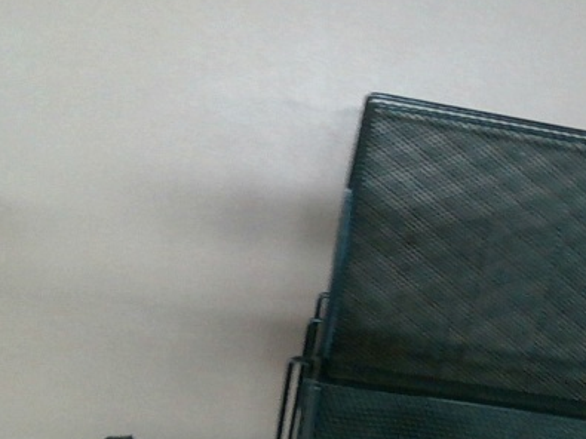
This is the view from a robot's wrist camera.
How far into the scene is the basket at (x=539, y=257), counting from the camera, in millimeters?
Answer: 383mm
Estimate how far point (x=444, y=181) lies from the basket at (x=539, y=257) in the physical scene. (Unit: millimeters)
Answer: 85mm
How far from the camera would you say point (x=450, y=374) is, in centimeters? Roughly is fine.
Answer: 40cm
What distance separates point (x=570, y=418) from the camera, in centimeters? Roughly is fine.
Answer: 24cm
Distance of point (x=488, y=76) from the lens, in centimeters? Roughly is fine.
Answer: 38cm
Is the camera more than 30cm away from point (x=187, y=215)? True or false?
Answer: true
